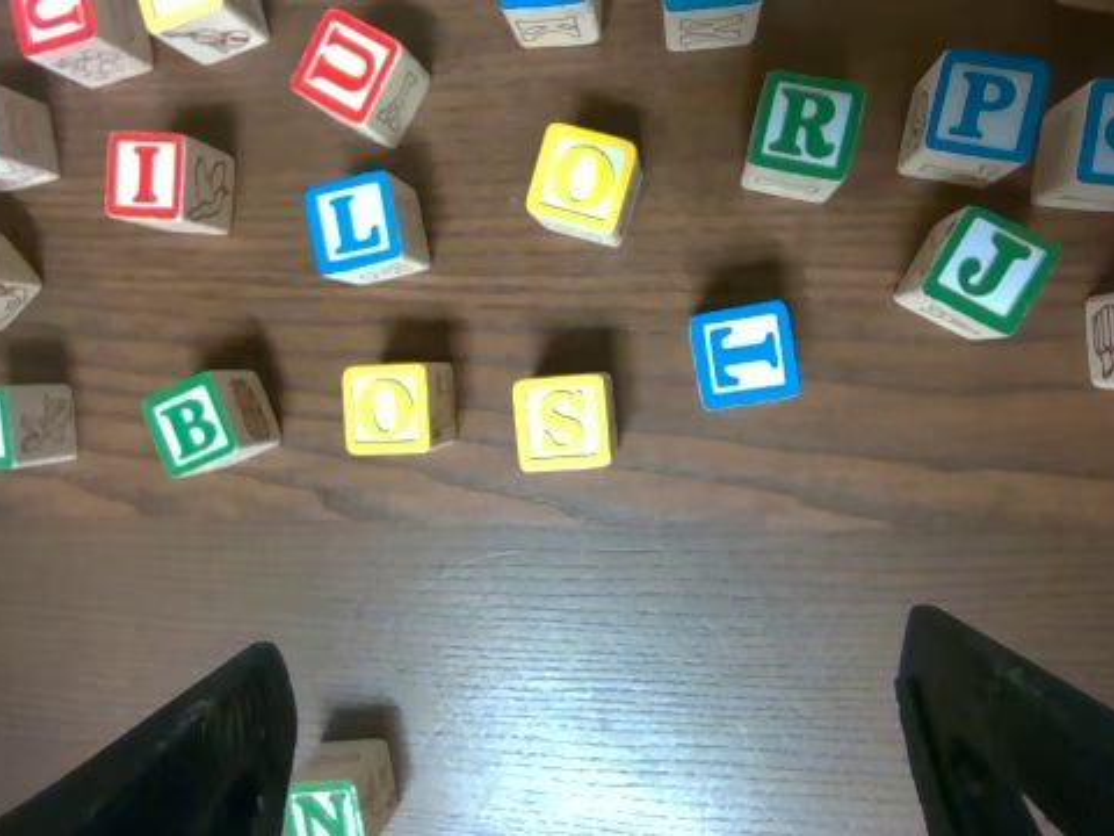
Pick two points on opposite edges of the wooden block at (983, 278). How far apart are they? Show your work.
Actual span ≈ 3.5 cm
Opposite edges: (924, 246), (1030, 304)
Span in the image = √((1030 − 924)² + (304 − 246)²) = 121 px
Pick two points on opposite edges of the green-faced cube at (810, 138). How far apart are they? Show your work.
Actual span ≈ 3.1 cm
Opposite edges: (754, 127), (854, 147)
Span in the image = √((854 − 754)² + (147 − 127)²) = 102 px
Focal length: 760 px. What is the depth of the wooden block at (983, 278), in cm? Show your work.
Distance = focal length × actual span / span in the image = 760 × 3.5 / 121 = 22.0 cm
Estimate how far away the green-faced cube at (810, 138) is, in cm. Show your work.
Distance = focal length × actual span / span in the image = 760 × 3.1 / 102 = 23.1 cm
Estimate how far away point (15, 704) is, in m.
0.317
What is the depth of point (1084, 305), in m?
0.247
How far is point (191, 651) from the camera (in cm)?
30.3
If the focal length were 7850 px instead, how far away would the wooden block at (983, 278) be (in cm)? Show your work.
Distance = focal length × actual span / span in the image = 7850 × 3.5 / 121 = 227.1 cm
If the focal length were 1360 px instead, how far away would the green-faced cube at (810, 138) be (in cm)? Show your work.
Distance = focal length × actual span / span in the image = 1360 × 3.1 / 102 = 41.3 cm
